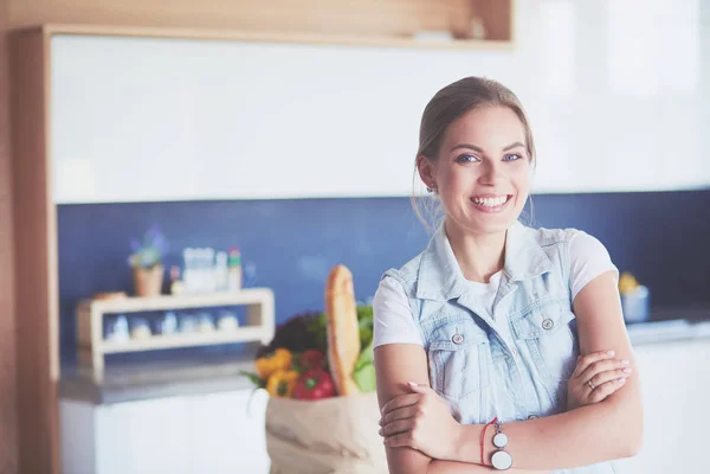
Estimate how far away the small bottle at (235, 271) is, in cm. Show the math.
Opposite edges: (234, 247), (234, 290)
Real size: about 15.6 cm
Size in pixels = 290 - 247 = 43 px
Focal length: about 960 px
Depth = focal length * real size / size in pixels = 960 * 15.6 / 43 = 348.3 cm
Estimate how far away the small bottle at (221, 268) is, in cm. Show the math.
Opposite edges: (221, 250), (221, 290)
Real size: about 14.4 cm
Size in pixels = 290 - 250 = 40 px
Depth = focal length * real size / size in pixels = 960 * 14.4 / 40 = 345.6 cm
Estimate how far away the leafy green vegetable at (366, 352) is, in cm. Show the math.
Opposite edges: (364, 304), (363, 392)
Real size: about 17.0 cm
Size in pixels = sqrt((364 - 363)^2 + (392 - 304)^2) = 88 px
Depth = focal length * real size / size in pixels = 960 * 17.0 / 88 = 185.5 cm
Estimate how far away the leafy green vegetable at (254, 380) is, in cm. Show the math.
Opposite edges: (241, 371), (265, 388)
Real size: about 5.9 cm
Size in pixels = sqrt((265 - 241)^2 + (388 - 371)^2) = 29 px
Depth = focal length * real size / size in pixels = 960 * 5.9 / 29 = 195.3 cm
